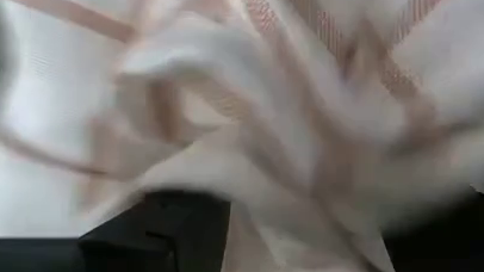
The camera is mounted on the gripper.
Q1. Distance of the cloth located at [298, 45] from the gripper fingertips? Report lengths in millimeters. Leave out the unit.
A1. 37

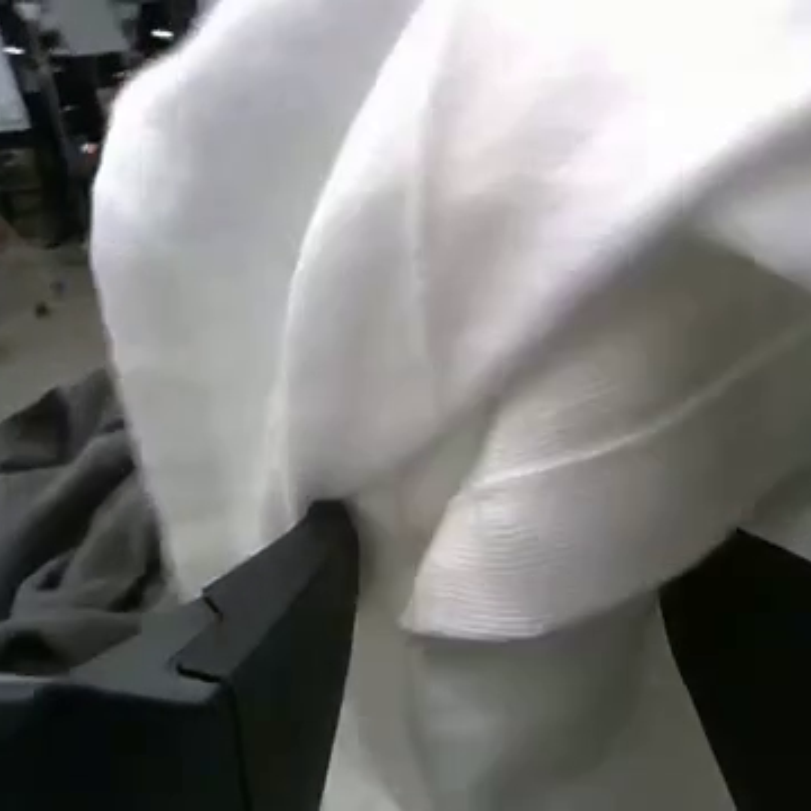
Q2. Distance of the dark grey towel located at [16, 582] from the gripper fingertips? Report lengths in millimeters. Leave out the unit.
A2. 279

